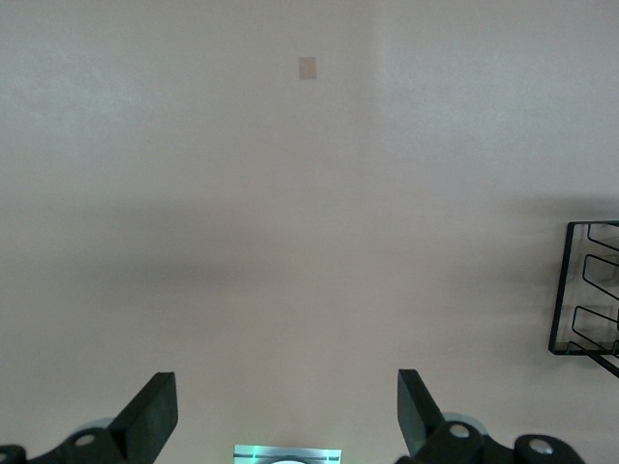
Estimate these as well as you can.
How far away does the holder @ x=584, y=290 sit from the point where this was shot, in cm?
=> I'd estimate 60.3 centimetres.
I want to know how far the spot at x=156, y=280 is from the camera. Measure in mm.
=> It's roughly 598 millimetres from the lens.
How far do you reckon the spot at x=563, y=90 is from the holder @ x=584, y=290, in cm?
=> About 31.7 centimetres, straight-line.
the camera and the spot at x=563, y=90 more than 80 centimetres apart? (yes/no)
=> No
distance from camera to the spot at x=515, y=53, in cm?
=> I'd estimate 52.2 centimetres.
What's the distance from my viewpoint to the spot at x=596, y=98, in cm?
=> Maybe 53.7 centimetres.
